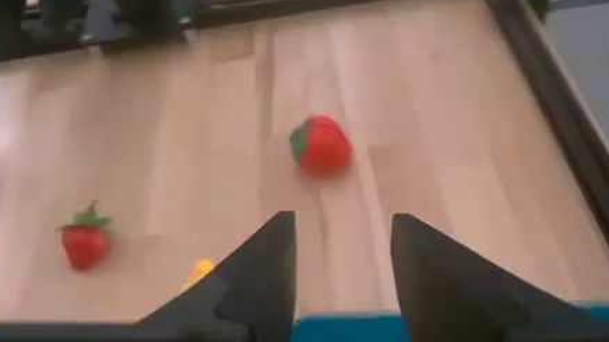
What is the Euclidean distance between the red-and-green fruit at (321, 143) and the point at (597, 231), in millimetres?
203 millimetres
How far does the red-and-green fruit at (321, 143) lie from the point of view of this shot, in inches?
14 inches
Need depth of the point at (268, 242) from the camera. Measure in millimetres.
90 millimetres
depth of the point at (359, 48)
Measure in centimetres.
45 centimetres
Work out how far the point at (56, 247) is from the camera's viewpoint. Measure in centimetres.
37 centimetres
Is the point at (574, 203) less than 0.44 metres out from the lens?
Yes
